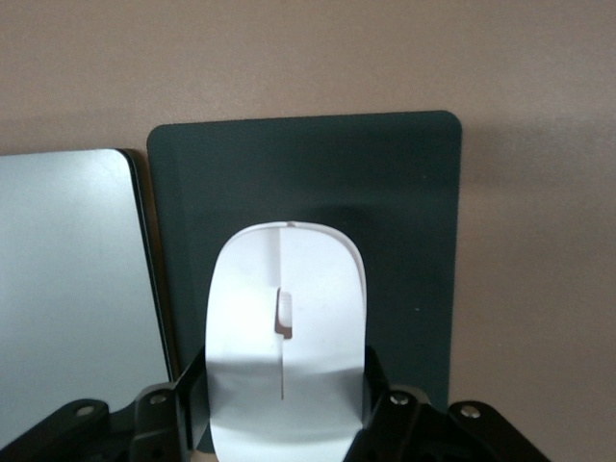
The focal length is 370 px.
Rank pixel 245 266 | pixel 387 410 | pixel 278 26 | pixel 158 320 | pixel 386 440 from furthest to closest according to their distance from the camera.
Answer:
pixel 158 320
pixel 278 26
pixel 245 266
pixel 387 410
pixel 386 440

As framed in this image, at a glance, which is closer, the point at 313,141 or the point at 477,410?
the point at 477,410

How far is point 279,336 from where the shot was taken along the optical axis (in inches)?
5.16

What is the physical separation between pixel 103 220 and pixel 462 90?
19.5 cm

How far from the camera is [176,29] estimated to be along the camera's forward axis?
0.183 metres

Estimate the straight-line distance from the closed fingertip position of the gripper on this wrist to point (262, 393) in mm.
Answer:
32

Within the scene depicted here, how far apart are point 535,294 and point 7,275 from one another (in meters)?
0.295

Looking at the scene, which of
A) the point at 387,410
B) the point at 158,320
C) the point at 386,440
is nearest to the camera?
the point at 386,440

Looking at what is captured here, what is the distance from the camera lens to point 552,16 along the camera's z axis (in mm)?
175

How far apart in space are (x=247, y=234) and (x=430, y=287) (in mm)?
120

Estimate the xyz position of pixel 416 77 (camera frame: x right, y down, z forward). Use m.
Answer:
(0.052, -0.078, 0.184)

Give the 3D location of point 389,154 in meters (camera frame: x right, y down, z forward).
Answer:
(0.040, -0.042, 0.192)

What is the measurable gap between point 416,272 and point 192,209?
0.128 meters

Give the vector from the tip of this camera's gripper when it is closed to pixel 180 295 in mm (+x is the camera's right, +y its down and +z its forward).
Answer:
(-65, -27, 52)

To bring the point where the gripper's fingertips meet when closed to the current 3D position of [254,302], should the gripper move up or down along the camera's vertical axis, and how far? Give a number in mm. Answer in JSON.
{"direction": "up", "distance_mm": 38}

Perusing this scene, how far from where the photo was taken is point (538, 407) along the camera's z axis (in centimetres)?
22.5

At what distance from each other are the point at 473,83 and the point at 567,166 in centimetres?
6.6

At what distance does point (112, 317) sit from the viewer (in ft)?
0.684

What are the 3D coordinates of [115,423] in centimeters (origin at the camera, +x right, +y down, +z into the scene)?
(-5.7, 5.5, 10.8)

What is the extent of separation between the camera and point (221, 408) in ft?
0.448

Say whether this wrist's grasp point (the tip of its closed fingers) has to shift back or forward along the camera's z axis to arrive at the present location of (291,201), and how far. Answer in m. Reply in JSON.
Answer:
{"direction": "forward", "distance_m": 0.035}

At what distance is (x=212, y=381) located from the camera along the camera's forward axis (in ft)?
0.444

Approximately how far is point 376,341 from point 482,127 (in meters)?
0.130

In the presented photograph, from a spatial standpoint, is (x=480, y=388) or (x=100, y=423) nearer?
(x=100, y=423)

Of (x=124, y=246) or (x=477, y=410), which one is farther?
(x=124, y=246)

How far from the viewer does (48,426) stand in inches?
3.88

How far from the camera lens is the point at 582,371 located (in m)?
0.218
